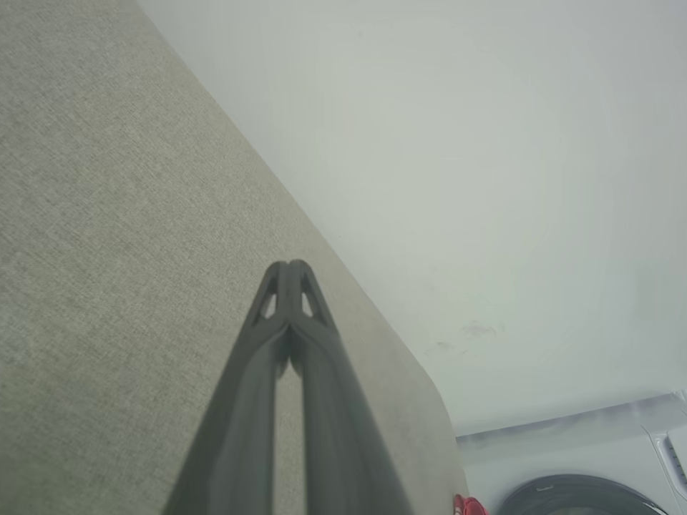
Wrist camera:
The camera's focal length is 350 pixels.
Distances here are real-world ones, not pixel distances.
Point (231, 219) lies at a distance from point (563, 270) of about 749mm.
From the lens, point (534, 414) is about 1111mm away.
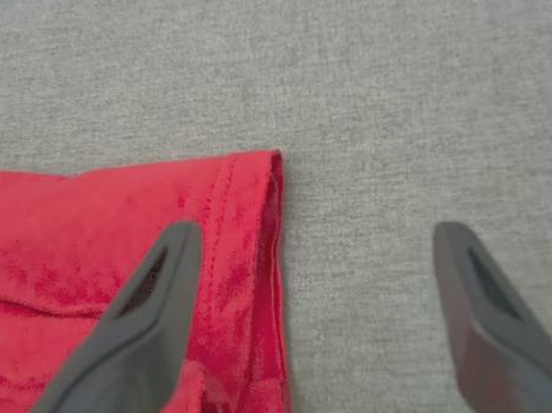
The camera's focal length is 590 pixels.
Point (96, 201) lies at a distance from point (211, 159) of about 37mm.
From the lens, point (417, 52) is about 194mm away.
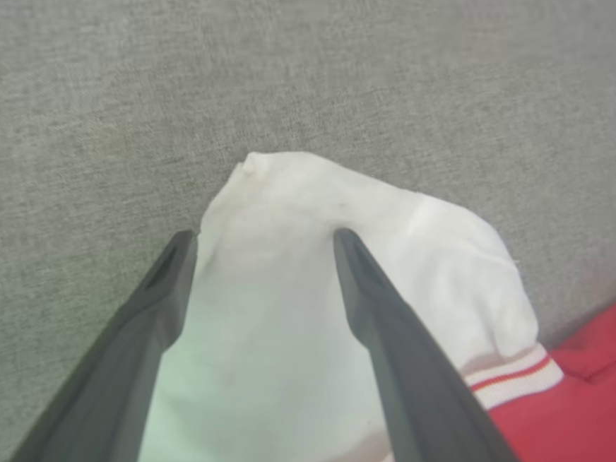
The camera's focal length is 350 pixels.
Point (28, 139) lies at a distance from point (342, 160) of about 113mm.
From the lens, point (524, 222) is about 158mm away.
